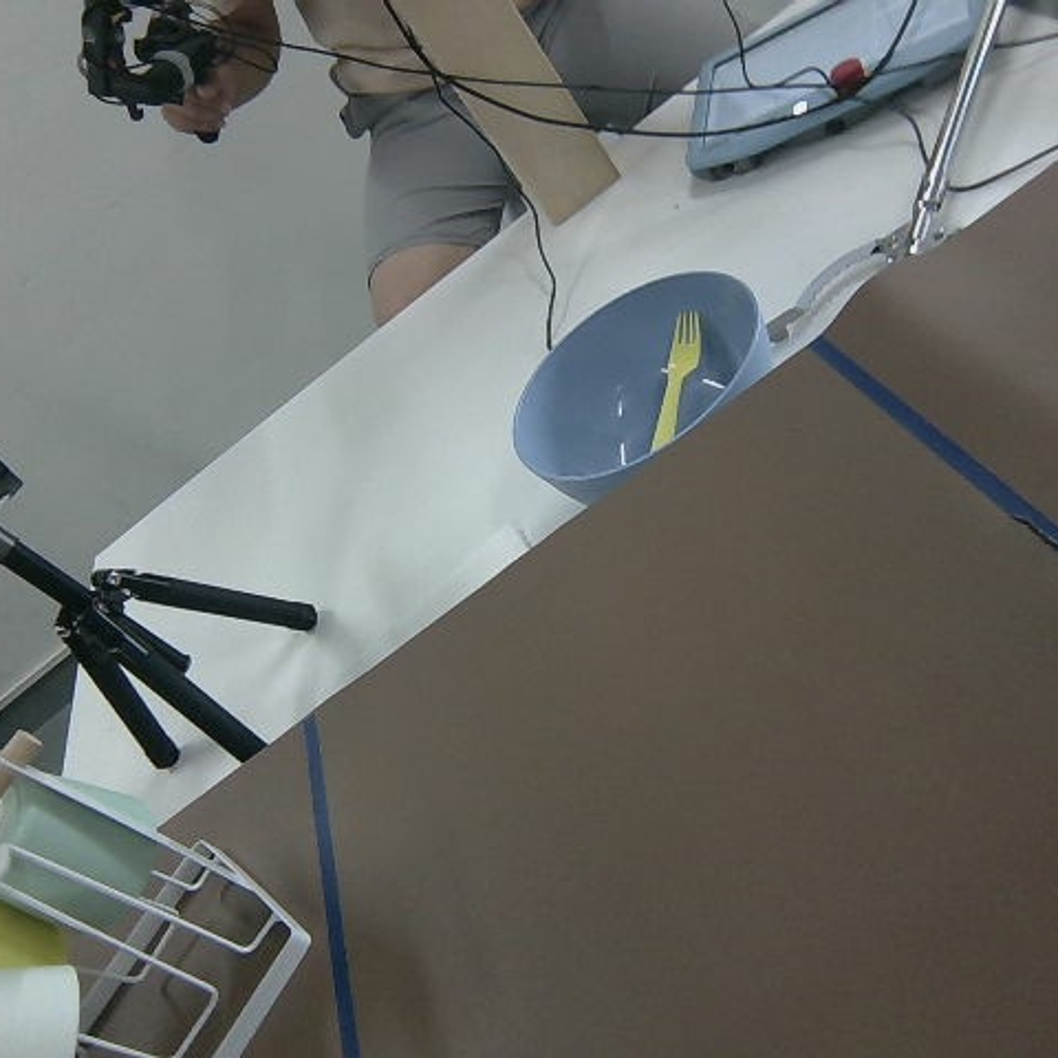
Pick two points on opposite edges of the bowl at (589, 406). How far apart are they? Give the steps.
Real size ≈ 19.5 cm
Edges: (523, 461), (750, 291)
Apparent size = √((750 − 523)² + (461 − 291)²) = 284 px
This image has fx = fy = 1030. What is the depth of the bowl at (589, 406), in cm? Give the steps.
Distance from the camera = focal length × real size / apparent size = 1030 × 19.5 / 284 = 70.7 cm
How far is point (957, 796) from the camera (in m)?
0.397
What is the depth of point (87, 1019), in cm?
60.2
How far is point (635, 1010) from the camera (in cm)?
41.9
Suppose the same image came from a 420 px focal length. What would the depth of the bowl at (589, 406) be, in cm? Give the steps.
Distance from the camera = focal length × real size / apparent size = 420 × 19.5 / 284 = 28.8 cm
